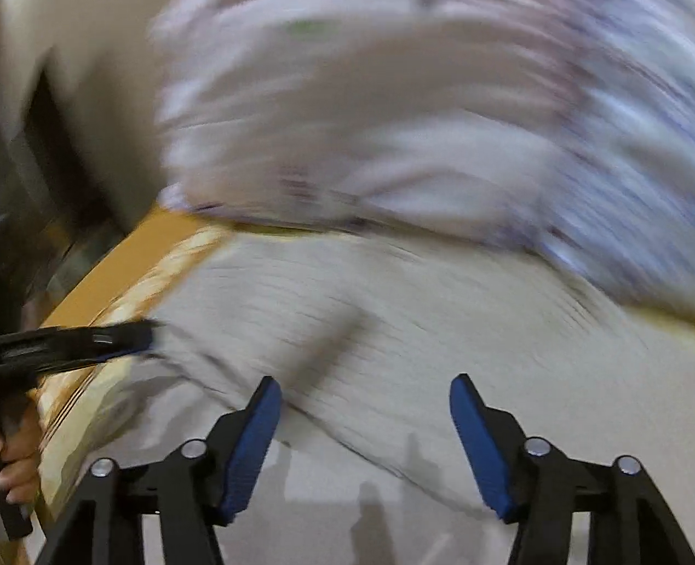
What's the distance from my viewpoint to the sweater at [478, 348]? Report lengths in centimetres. 20.7 cm.
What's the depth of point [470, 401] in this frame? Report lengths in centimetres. 9.3 cm.
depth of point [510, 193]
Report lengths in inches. 9.2 in.
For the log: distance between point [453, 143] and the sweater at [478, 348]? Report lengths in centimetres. 15.6 cm.
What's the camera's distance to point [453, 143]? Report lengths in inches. 9.4 in.
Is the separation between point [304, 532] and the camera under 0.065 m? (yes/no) No.
